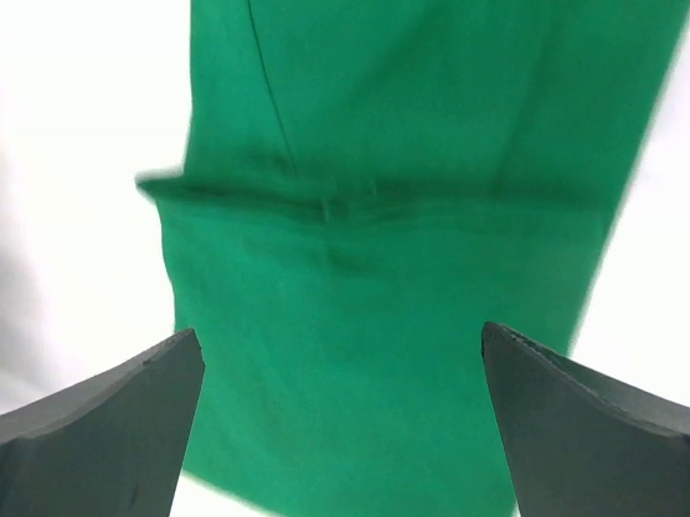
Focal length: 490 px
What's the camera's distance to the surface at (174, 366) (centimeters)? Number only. 12.4
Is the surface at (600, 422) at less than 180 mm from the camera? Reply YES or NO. YES.
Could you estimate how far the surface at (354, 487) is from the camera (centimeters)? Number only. 26.6
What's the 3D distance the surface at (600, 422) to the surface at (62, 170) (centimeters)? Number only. 33.9
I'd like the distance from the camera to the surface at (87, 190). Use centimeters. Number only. 31.1
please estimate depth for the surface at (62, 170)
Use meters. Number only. 0.315
